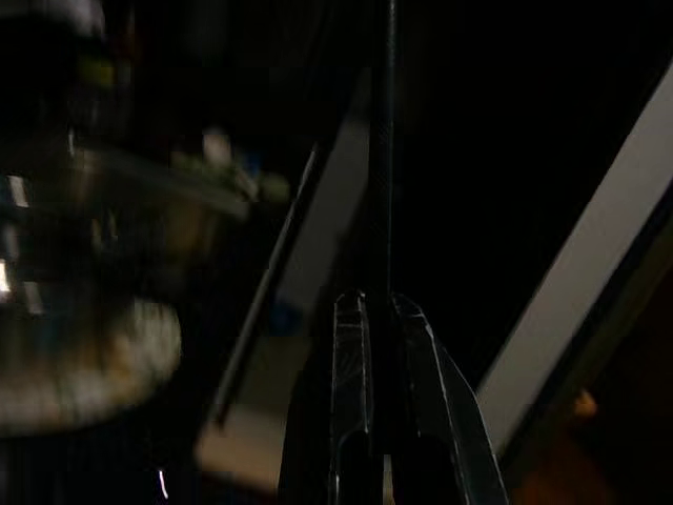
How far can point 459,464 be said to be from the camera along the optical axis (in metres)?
0.061

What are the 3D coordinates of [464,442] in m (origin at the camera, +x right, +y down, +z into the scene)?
(0.019, 0.029, 0.063)

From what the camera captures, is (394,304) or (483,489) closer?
(483,489)

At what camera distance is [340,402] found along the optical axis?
2.68 inches

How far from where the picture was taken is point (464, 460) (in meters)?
0.061

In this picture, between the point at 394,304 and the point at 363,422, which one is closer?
the point at 363,422

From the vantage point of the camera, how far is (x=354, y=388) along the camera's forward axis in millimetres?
70

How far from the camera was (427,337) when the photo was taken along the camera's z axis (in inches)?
3.16

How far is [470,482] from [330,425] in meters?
0.022

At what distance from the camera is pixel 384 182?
9.2 centimetres

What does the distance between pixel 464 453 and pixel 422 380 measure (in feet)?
0.043

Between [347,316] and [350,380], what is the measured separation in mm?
18

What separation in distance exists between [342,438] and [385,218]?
0.046 metres

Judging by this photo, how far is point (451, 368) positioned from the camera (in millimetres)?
76

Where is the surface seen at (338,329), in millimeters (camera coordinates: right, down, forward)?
(0, 16, 84)

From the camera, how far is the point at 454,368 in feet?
0.249
